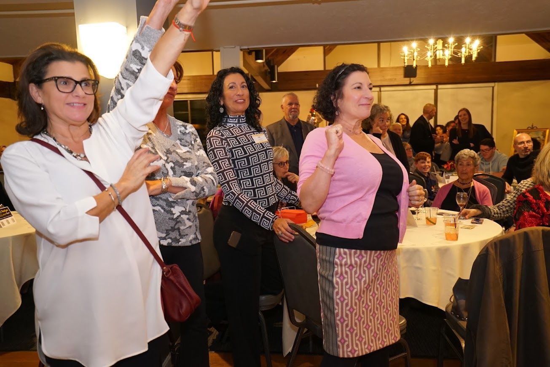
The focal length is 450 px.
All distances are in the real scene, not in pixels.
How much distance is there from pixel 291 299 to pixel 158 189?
99 cm

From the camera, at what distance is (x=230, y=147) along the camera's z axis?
2.49m

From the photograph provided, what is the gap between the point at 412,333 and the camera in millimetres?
3439

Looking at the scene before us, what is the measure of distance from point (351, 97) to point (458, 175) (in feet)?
8.79

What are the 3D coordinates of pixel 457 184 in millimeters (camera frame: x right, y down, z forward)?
(1708, 10, 4238)

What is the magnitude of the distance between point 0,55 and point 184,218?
6390 mm

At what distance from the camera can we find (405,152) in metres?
5.06

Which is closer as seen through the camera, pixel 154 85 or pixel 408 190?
pixel 154 85

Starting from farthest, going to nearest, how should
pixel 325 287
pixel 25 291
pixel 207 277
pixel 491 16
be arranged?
pixel 491 16 → pixel 25 291 → pixel 207 277 → pixel 325 287

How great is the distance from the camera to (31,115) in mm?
1417

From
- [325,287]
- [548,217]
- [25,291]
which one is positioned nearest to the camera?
[325,287]

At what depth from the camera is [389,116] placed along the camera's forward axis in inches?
204

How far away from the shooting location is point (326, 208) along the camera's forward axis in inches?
77.1

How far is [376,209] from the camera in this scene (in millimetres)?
1931

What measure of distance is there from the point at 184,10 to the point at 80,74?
39 centimetres

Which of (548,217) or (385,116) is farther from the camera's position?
(385,116)

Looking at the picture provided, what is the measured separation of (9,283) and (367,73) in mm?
2990

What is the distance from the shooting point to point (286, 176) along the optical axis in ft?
11.9

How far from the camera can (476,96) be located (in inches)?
478

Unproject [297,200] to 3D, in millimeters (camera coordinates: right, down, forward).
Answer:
(143, 104, 2846)

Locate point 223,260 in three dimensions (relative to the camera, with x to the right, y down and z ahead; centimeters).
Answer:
(-28, 42, 249)

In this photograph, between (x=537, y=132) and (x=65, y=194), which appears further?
(x=537, y=132)

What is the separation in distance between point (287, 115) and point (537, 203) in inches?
129
